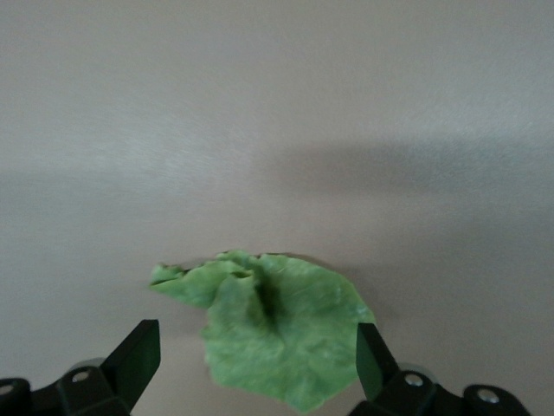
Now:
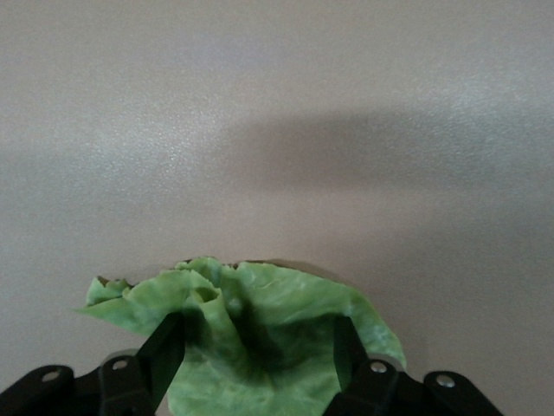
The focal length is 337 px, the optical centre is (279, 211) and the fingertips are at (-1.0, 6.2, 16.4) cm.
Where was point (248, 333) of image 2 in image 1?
[266, 303]
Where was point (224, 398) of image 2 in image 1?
[247, 352]
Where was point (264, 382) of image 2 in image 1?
[277, 340]
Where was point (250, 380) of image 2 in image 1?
[267, 338]
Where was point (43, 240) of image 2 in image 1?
[121, 235]
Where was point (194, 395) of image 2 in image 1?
[224, 350]
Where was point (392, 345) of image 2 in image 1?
[369, 318]
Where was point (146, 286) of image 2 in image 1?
[196, 272]
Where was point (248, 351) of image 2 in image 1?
[267, 316]
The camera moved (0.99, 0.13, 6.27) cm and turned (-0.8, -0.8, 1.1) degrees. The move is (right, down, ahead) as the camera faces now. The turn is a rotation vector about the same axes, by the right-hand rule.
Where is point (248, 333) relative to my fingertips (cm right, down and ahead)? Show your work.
Same point in image 1: (266, 303)
Lens distortion: small
With the camera's turn undone = (266, 303) rotated by (0.8, 0.8, -1.1) degrees = (272, 298)
Shift in y = 298 - 333 = -35 px
Pixels from centre = 298 - 211 = 87 px
Depth = (focal length × move down - pixels from centre × move ahead) / shift = (337 × 0.13 - 87 × 6.27) / (-35) = (43.81 - 545.49) / (-35) = -501.68 / (-35) = 14.3 cm
Right of the camera = (x - centre x) × depth / focal length = (248 - 279) × 14.3 / 337 = -1.3 cm
Down from the camera = (y - centre y) × depth / focal length = (333 - 211) × 14.3 / 337 = 5.2 cm
From the fingertips = (right, down, depth) - fingertips = (-1.3, 5.2, 14.3) - (-1.0, 6.2, 16.4) = (-0.3, -1.0, -2.1) cm
Would the fingertips close on that exact spot? maybe
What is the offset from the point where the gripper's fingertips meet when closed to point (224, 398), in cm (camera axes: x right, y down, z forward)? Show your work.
Same point in image 1: (247, 352)
Lens distortion: small
With the camera's turn undone = (247, 352) rotated by (0.8, 0.8, -1.1) degrees = (255, 347)
Shift in y = 347 - 398 = -51 px
Pixels from centre = 347 - 211 = 136 px
Depth = (focal length × move down - pixels from centre × move ahead) / shift = (337 × 0.13 - 136 × 6.27) / (-51) = (43.81 - 852.72) / (-51) = -808.91 / (-51) = 15.9 cm
Right of the camera = (x - centre x) × depth / focal length = (224 - 279) × 15.9 / 337 = -2.6 cm
Down from the camera = (y - centre y) × depth / focal length = (398 - 211) × 15.9 / 337 = 8.8 cm
From the fingertips = (right, down, depth) - fingertips = (-2.6, 8.8, 15.9) - (-1.0, 6.2, 16.4) = (-1.6, 2.6, -0.5) cm
Would the fingertips close on that exact spot? no
